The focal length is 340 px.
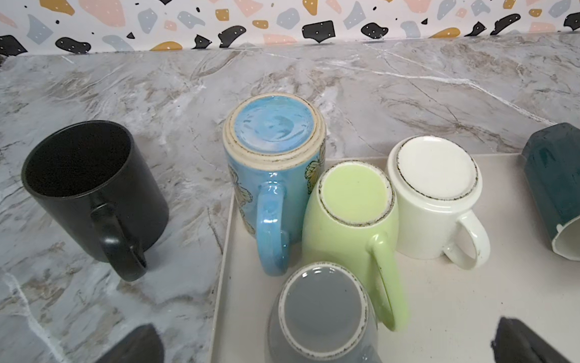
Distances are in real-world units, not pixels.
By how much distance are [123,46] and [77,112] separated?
0.157 metres

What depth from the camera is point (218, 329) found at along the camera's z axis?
297mm

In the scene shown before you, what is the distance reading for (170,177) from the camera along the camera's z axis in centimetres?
39.7

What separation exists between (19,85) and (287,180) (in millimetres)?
461

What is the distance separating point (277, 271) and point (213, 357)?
0.079 meters

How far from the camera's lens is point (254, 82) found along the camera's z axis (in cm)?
48.9

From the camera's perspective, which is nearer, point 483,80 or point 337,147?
point 337,147

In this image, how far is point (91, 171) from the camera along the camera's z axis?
0.343 m

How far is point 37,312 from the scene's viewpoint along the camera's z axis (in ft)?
1.058

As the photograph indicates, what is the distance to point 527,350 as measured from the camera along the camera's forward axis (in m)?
0.077

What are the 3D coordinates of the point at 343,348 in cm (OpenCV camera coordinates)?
(3.0, 8.3, 18.8)

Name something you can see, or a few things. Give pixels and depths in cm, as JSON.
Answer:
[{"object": "grey mug", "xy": [318, 335], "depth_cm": 19.3}]

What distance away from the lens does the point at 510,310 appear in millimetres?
286

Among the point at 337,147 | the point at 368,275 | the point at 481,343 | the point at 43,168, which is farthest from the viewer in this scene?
the point at 337,147

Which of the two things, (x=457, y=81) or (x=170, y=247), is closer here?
(x=170, y=247)

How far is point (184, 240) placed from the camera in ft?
1.150

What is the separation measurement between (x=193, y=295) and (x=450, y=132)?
33.9 cm

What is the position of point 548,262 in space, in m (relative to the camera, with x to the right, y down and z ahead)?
(0.250, 0.073, 0.306)
